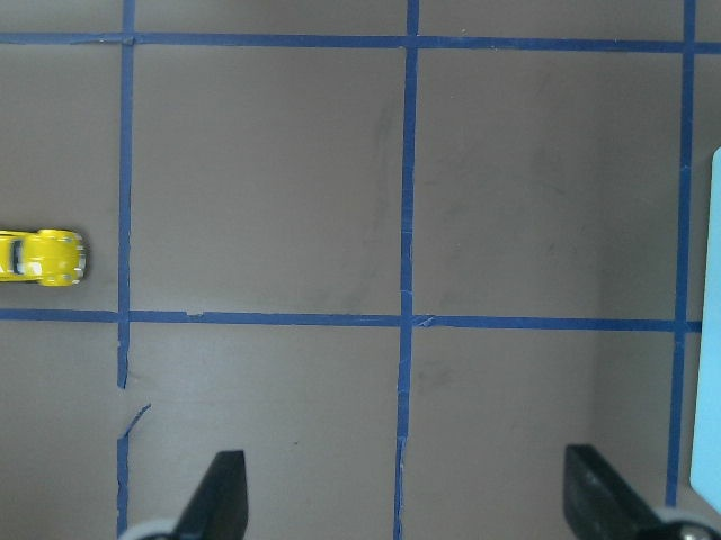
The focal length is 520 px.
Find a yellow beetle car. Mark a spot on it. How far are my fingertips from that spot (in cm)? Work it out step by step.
Where the fingertips would meet: at (401, 458), depth: about 16.0 cm
Yellow beetle car: at (46, 258), depth: about 43.0 cm
Ahead = object depth - fingertip depth = 43.0 - 16.0 = 27.0 cm
Right of the fingertips: about -27.2 cm
Down from the fingertips: about -6.7 cm
Distance = sqrt(ahead^2 + right^2 + down^2) = sqrt(27.0^2 + (-27.2)^2 + (-6.7)^2) = 38.9 cm
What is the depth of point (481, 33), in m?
0.44
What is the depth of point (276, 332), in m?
0.46
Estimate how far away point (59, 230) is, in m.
0.45
